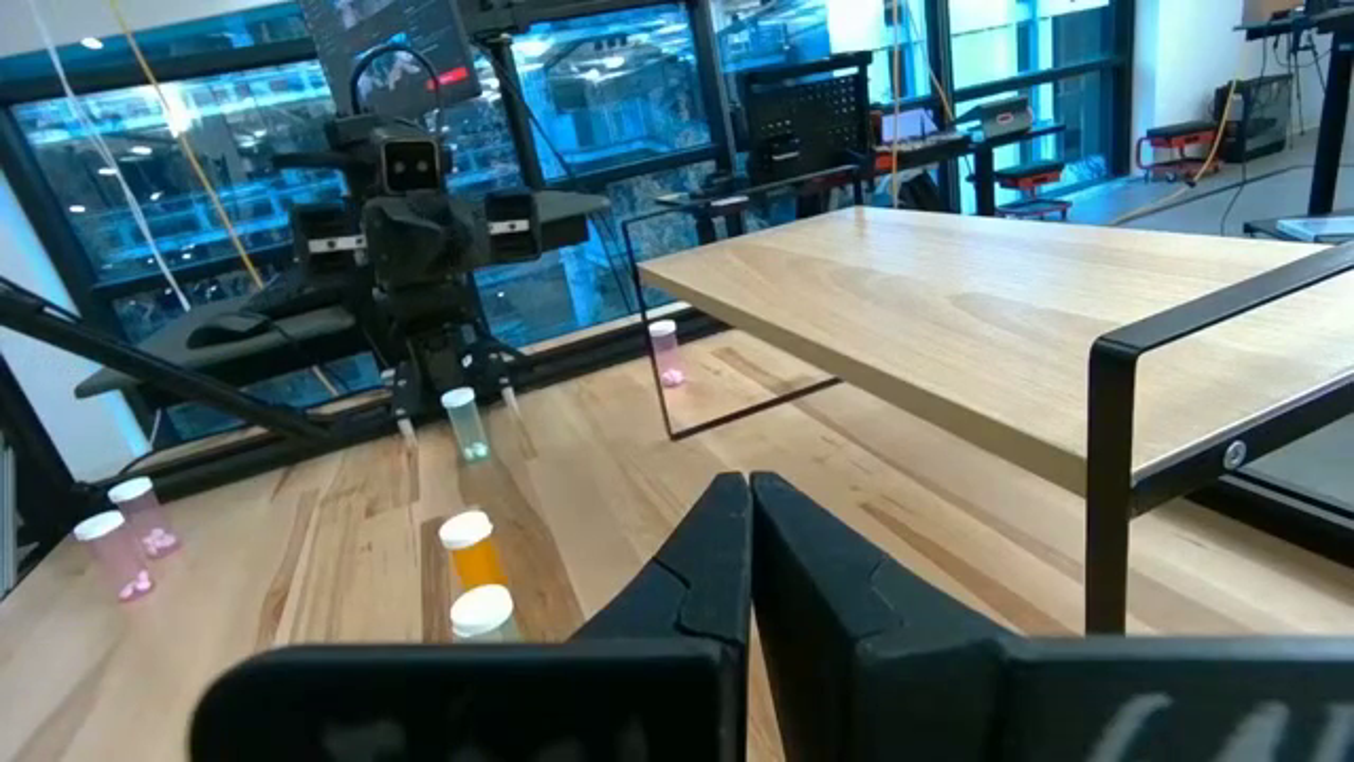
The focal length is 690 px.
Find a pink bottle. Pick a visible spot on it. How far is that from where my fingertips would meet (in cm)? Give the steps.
Where the fingertips would meet: pixel (757, 501), depth: about 10.9 cm
Pink bottle: pixel (106, 536), depth: about 46.5 cm
Ahead = object depth - fingertip depth = 46.5 - 10.9 = 35.6 cm
Right of the fingertips: about -41.3 cm
Down from the fingertips: about 8.6 cm
Straight-line distance = sqrt(ahead^2 + right^2 + down^2) = sqrt(35.6^2 + (-41.3)^2 + 8.6^2) = 55.2 cm
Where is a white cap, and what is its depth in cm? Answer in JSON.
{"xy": [481, 610], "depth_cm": 29.9}
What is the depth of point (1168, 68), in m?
3.872
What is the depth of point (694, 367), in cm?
71.0
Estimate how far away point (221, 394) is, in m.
0.640
